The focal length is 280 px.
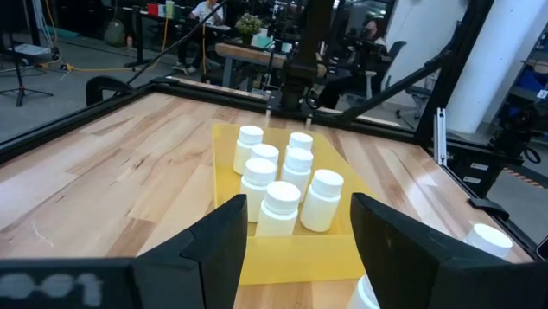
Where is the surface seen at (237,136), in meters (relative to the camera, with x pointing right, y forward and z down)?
(-0.058, 0.445, -0.029)

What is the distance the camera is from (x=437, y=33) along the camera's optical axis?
3.261m

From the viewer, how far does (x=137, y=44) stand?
11.976 feet

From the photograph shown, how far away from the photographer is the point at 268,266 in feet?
0.825

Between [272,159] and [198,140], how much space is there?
22.0 cm

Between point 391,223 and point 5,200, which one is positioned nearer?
point 391,223

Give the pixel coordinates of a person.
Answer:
(207,10)

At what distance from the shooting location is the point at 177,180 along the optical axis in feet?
1.300

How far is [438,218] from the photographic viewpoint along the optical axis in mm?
432

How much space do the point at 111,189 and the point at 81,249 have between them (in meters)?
0.104

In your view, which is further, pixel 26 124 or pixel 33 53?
pixel 33 53

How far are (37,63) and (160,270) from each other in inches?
159.85

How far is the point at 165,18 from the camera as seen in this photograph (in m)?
3.415

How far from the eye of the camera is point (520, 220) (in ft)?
6.750

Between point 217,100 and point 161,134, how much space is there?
25.5cm

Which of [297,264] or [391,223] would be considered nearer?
[391,223]

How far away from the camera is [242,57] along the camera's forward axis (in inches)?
73.13

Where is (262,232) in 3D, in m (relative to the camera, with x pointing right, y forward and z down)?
(-0.012, 0.293, 0.082)
